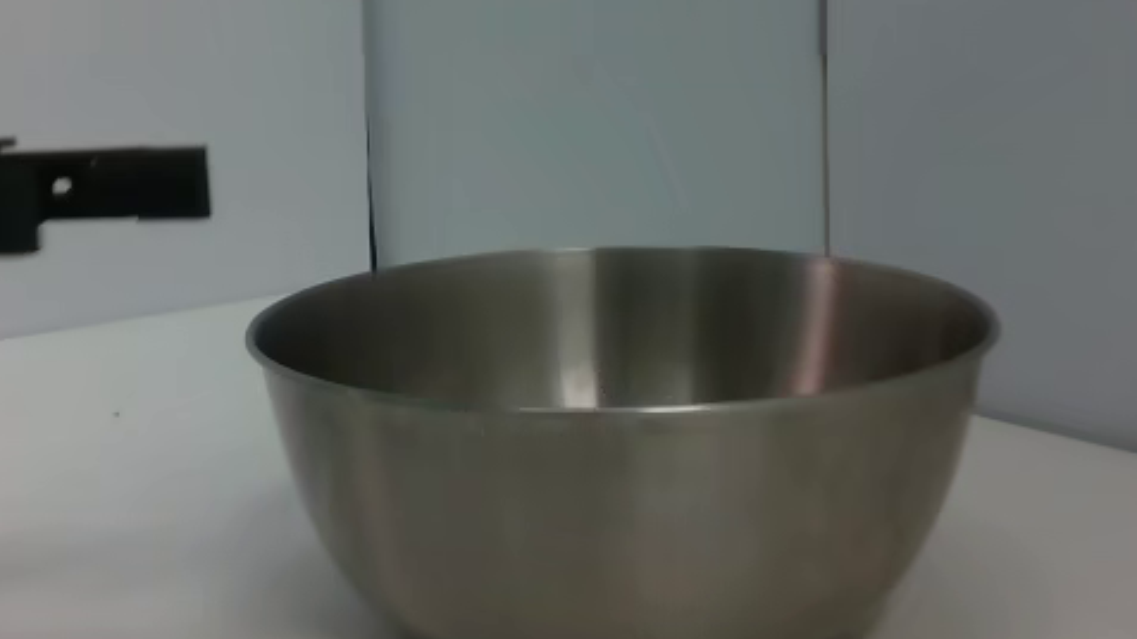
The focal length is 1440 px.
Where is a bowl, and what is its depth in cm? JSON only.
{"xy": [625, 456], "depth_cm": 34.5}
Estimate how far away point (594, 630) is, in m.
0.365
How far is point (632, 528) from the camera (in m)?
0.352
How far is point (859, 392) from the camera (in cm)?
35.1
